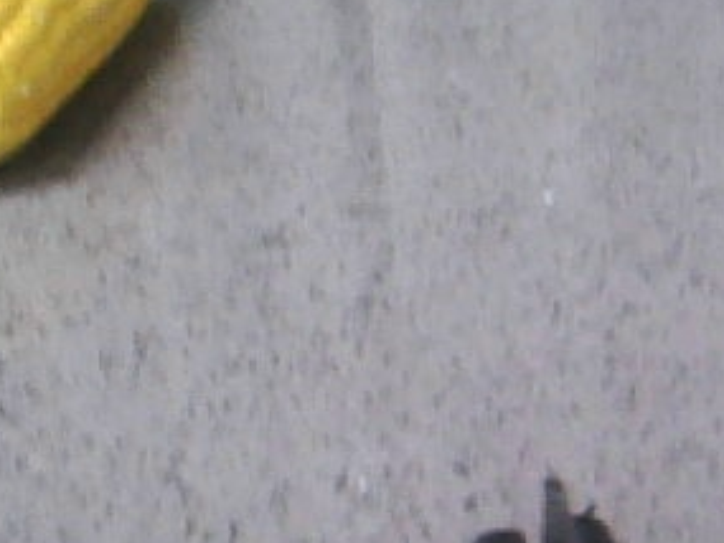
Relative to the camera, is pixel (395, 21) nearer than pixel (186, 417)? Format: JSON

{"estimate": false}

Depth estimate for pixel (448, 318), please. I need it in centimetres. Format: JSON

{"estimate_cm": 26.3}

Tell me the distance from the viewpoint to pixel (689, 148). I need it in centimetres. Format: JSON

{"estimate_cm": 32.0}

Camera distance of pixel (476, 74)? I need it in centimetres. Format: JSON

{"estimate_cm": 37.1}

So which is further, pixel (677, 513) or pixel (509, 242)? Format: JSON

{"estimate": "pixel (509, 242)"}

